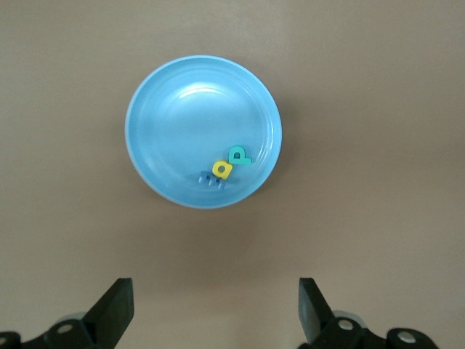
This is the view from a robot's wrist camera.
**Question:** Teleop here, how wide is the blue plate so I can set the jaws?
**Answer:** About 19.6 centimetres

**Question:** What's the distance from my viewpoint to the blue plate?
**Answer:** About 36.3 centimetres

